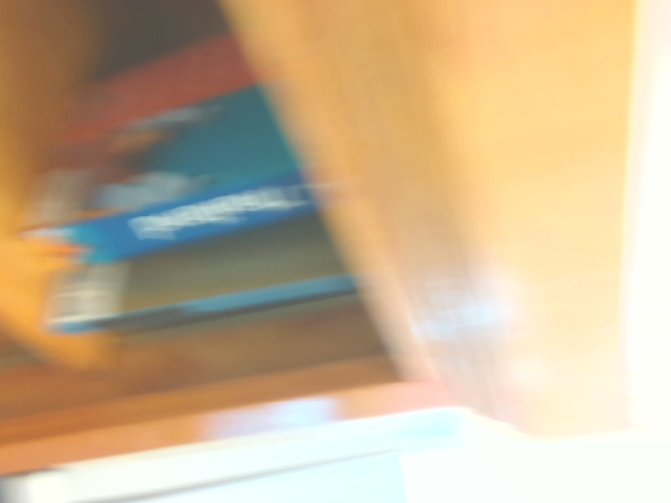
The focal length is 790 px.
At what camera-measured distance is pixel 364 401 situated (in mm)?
433

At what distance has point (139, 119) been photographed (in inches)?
19.72

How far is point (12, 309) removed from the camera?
0.450 m

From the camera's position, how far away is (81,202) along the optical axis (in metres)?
0.468

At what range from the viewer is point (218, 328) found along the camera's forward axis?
1.670ft

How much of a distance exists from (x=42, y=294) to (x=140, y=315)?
0.197 feet

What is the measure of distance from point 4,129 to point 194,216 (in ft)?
0.394

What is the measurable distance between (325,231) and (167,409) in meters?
0.138

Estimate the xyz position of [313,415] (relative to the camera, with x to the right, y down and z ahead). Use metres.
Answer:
(-0.012, 0.092, 0.443)

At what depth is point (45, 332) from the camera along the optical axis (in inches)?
18.98

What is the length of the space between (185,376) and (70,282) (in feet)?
0.302

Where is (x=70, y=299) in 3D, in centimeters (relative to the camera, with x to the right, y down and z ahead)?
(-16.2, 2.9, 48.1)

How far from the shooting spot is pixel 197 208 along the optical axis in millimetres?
462

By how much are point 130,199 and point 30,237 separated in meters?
0.066

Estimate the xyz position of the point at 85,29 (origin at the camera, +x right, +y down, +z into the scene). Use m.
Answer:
(-0.173, -0.154, 0.547)

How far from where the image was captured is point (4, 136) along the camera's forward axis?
0.456 m

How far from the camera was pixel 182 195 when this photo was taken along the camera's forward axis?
45.3cm

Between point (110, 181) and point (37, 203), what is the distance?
0.156 feet
